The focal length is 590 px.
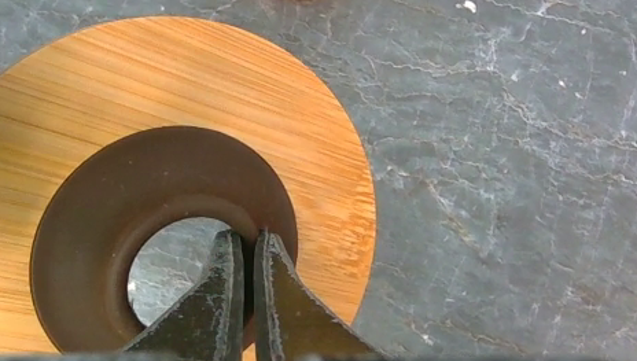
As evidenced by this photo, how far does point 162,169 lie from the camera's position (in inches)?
5.27

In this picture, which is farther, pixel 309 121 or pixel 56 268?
pixel 309 121

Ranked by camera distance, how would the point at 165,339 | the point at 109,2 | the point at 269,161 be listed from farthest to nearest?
the point at 109,2
the point at 269,161
the point at 165,339

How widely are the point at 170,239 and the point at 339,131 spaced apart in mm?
164

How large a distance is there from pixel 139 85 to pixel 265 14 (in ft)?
0.659

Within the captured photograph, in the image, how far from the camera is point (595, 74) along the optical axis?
1.094ft

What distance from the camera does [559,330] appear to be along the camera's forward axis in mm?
308

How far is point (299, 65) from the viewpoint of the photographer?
0.491 feet

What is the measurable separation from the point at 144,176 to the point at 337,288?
0.218 feet

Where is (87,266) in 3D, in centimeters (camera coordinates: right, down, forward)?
(-5.3, 2.0, 13.0)

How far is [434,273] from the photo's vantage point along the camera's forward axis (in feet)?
1.004

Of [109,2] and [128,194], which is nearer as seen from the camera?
[128,194]

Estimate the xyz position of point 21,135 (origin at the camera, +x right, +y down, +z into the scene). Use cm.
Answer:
(-6.4, -1.0, 12.1)

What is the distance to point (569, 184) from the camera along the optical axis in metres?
0.322

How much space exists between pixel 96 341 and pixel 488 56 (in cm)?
26.3

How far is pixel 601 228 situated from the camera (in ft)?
1.048

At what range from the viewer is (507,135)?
0.322m

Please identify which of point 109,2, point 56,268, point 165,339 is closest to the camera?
point 165,339

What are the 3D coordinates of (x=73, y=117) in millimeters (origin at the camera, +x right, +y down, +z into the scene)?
(-54, -14, 125)

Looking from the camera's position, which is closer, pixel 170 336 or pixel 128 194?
pixel 170 336

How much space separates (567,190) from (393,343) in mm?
121

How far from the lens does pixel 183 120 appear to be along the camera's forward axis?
0.137 meters

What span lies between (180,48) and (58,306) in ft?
0.215
